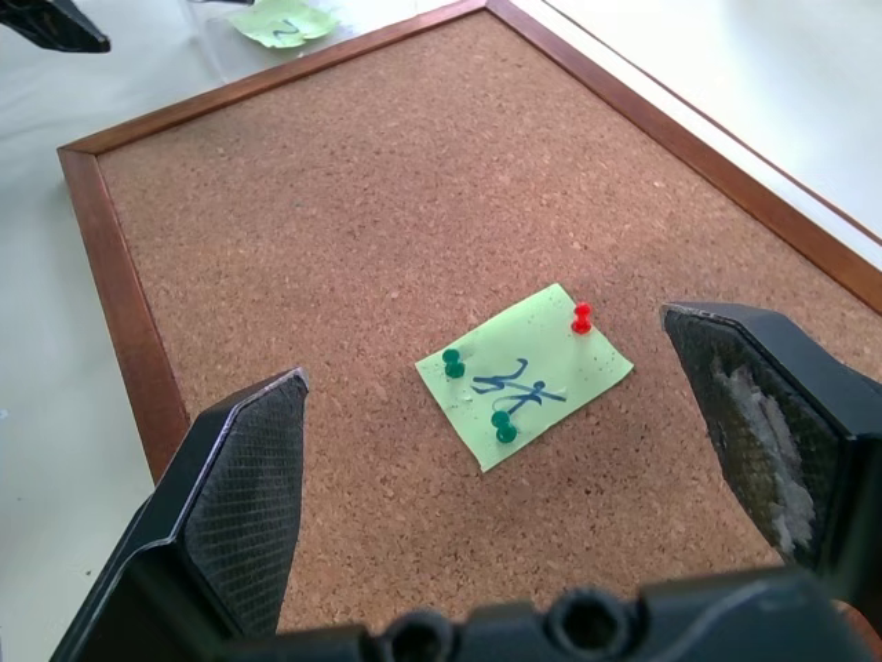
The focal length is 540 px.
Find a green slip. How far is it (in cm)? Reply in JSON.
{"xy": [284, 21], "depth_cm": 37.5}
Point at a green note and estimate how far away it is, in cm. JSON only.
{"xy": [524, 389], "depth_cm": 21.7}
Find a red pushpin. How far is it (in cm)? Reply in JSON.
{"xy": [580, 317], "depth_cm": 23.1}
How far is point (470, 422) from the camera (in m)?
0.21
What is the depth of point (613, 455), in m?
0.20
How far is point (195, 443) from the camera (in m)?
0.07
